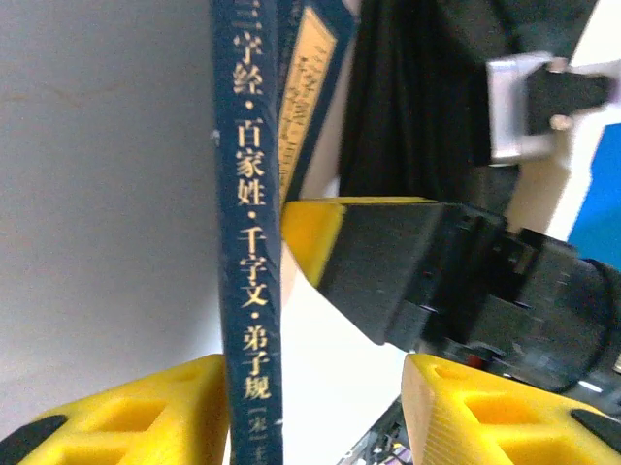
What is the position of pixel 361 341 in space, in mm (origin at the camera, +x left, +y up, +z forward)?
(-45, -100, 343)

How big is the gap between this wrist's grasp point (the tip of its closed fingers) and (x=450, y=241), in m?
0.07

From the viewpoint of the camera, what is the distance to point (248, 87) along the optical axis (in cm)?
6.1

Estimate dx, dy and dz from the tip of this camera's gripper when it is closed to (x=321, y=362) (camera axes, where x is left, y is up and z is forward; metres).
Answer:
(-0.006, -0.065, 0.193)

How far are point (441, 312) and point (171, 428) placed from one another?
0.364ft

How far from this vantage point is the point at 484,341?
4.74 inches

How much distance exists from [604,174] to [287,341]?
71.9 cm

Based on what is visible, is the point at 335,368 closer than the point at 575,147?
No

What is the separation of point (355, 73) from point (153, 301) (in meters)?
0.14

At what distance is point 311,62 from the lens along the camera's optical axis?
147 millimetres

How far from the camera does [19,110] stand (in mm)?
90

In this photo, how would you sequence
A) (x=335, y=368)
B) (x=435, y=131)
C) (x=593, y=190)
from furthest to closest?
(x=593, y=190) > (x=335, y=368) > (x=435, y=131)

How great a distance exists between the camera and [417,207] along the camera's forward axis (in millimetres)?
136

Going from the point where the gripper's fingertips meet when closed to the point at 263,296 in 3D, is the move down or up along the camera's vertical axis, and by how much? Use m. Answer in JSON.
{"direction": "up", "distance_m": 0.023}

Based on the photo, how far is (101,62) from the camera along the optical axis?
10.1 centimetres

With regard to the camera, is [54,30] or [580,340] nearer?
[54,30]

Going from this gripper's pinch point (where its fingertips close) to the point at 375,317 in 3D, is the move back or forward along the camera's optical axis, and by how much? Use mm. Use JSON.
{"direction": "forward", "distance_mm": 52}

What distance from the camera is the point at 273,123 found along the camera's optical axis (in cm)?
6.3

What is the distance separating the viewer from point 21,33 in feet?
0.28

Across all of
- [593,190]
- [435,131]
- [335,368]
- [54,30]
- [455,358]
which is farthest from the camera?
[593,190]

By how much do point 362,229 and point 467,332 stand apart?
5.0 centimetres

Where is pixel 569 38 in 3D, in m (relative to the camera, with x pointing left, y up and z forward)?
(-0.217, 0.162, 0.318)

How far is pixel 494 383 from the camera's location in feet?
0.24

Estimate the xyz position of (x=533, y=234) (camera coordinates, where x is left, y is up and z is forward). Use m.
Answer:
(-0.072, -0.002, 0.124)

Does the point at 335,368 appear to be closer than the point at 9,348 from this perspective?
No

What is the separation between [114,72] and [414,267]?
11.4 cm

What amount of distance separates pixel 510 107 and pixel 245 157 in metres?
0.12
